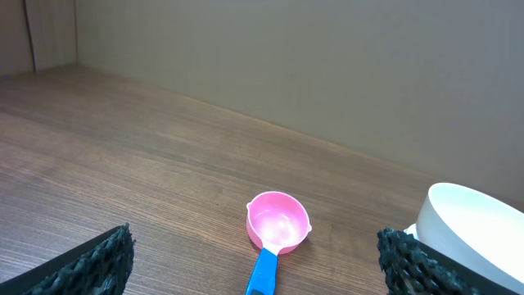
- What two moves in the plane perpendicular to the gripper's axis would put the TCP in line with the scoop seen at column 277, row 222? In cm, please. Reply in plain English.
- It's 1.9 cm to the right and 16.5 cm down.
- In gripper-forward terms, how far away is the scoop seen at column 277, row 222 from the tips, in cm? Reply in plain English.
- 19.6 cm in the pointing direction.
